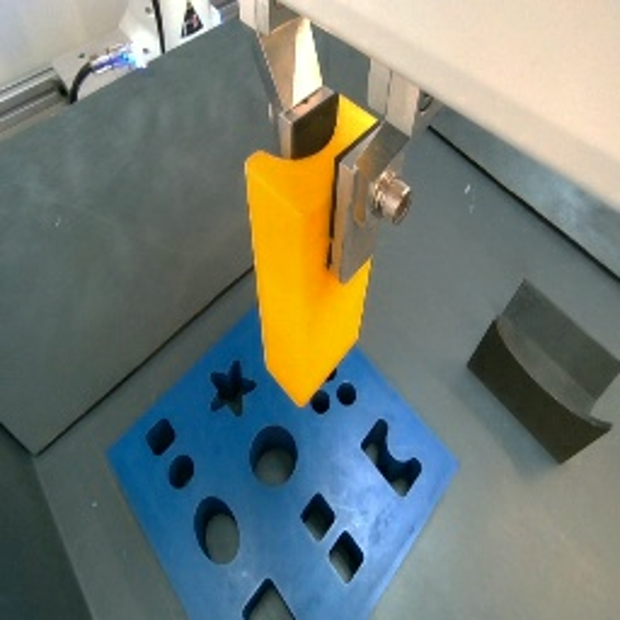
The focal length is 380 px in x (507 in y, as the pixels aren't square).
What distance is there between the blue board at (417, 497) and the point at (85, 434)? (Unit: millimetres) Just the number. 338
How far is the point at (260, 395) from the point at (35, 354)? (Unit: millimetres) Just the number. 215
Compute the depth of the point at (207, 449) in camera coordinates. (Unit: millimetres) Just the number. 345
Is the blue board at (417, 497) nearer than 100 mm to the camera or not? No.
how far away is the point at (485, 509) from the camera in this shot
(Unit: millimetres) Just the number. 374
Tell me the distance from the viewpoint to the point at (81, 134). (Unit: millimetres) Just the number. 340
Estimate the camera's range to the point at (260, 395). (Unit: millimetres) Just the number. 368
